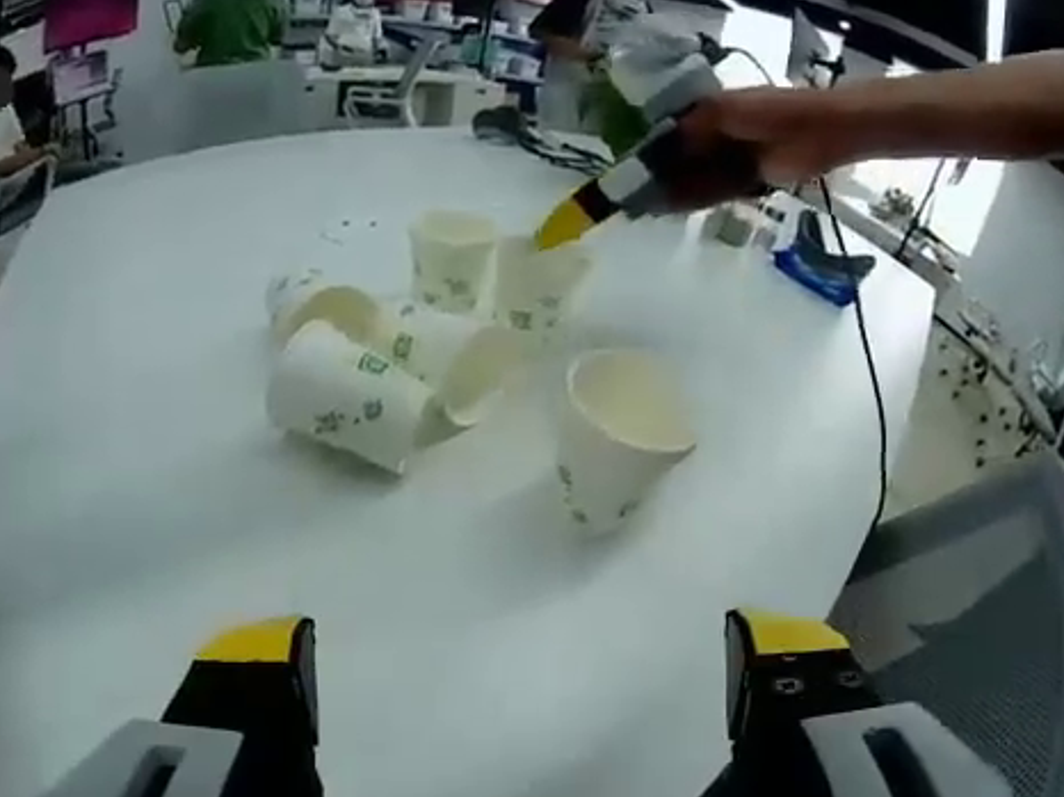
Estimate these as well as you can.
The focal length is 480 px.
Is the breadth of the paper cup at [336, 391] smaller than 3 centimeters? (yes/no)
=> No.
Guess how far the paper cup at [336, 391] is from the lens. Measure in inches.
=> Roughly 9.7 inches.
